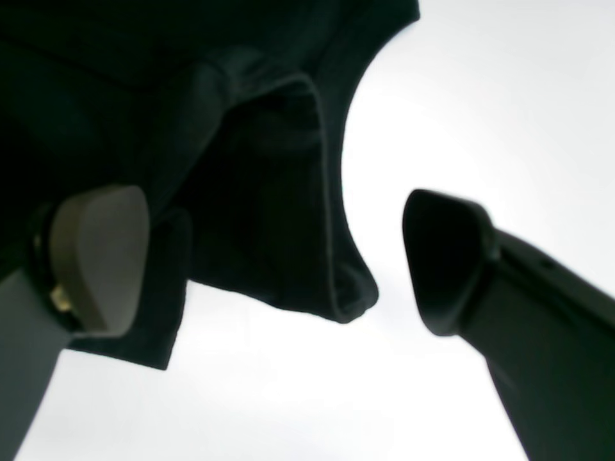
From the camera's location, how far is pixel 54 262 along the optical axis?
0.061m

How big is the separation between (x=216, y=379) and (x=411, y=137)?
155 millimetres

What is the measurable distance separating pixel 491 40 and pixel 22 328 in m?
0.251

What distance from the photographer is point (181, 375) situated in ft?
0.505

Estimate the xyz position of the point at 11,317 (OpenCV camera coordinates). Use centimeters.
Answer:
(-5.1, 1.5, 5.5)

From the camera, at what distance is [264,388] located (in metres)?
0.160

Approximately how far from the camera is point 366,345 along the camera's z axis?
0.172 m

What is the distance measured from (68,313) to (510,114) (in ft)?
0.742

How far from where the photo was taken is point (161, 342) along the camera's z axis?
0.152 metres

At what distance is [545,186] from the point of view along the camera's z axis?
20.2 centimetres

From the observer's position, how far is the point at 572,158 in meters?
0.208

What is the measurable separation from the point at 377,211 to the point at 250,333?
87mm

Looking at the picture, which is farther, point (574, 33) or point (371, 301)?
point (574, 33)

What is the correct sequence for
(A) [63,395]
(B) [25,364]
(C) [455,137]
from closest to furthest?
(B) [25,364] < (A) [63,395] < (C) [455,137]

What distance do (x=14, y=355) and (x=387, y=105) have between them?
7.37 inches

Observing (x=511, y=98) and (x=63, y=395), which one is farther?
(x=511, y=98)

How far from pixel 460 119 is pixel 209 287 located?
160mm

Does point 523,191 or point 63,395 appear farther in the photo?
point 523,191

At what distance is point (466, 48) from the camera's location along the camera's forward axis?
20.7 centimetres

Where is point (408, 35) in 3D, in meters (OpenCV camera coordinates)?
(0.055, -0.109, 0.202)

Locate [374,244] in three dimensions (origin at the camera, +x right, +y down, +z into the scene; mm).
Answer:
(33, 7, 180)

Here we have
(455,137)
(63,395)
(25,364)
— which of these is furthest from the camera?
(455,137)

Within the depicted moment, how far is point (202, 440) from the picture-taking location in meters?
0.152
